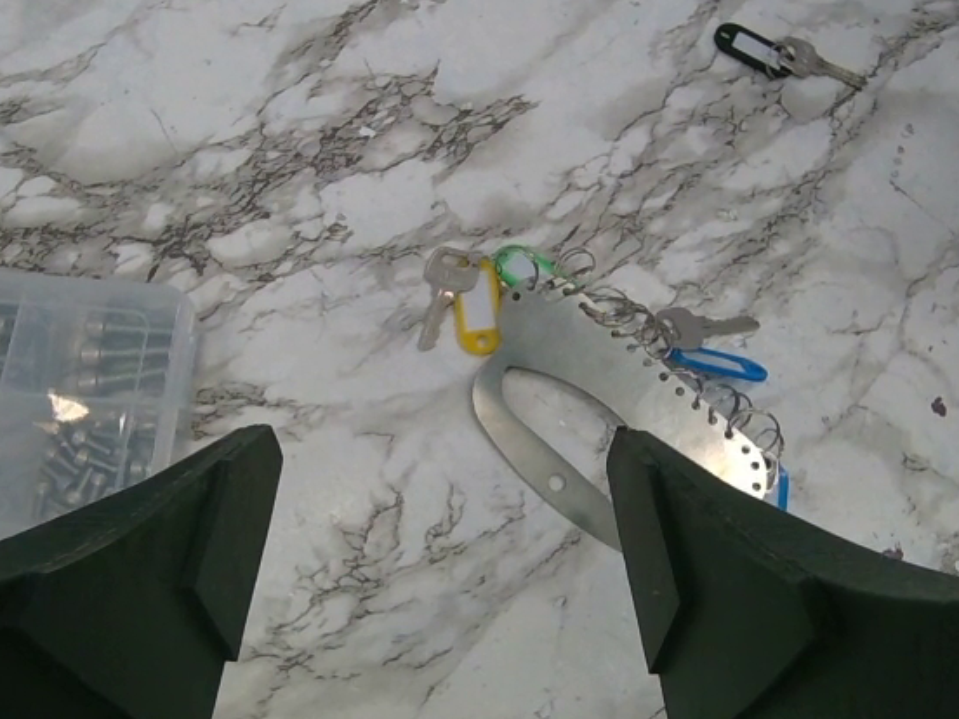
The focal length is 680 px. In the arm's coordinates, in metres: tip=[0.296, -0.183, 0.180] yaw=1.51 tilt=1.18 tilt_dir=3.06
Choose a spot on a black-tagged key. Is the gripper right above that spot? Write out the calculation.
Black-tagged key: at (739, 42)
Where the gripper would land: (432, 510)
Offset right in the picture ≈ 0.168 m
Offset up in the picture ≈ 0.258 m
Picture right, in the arm's axes = (cos(yaw), sin(yaw)) = (cos(1.51), sin(1.51)) = (0.061, 0.998)
Picture up, in the arm's axes = (-sin(yaw), cos(yaw)) = (-0.998, 0.061)
Move = offset right × picture right + offset up × picture up = 0.168 × (0.061, 0.998) + 0.258 × (-0.998, 0.061) = (-0.247, 0.183) m
Goal = tip + move = (0.296, -0.183) + (-0.247, 0.183) = (0.049, 0.000) m
Distance to move = √((-0.247)² + 0.183²) = 0.307 m
Lined up (within 0.02 m)? 0.307 ≥ 0.02, so no
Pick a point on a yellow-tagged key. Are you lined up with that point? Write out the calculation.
Yellow-tagged key: at (476, 306)
Where the gripper would land: (432, 510)
Offset right in the picture ≈ 0.020 m
Offset up in the picture ≈ 0.096 m
Picture right, in the arm's axes = (cos(yaw), sin(yaw)) = (cos(1.51), sin(1.51)) = (0.061, 0.998)
Picture up, in the arm's axes = (-sin(yaw), cos(yaw)) = (-0.998, 0.061)
Move = offset right × picture right + offset up × picture up = 0.020 × (0.061, 0.998) + 0.096 × (-0.998, 0.061) = (-0.095, 0.026) m
Goal = tip + move = (0.296, -0.183) + (-0.095, 0.026) = (0.201, -0.157) m
Distance to move = √((-0.095)² + 0.026²) = 0.098 m
Lined up (within 0.02 m)? 0.098 ≥ 0.02, so no
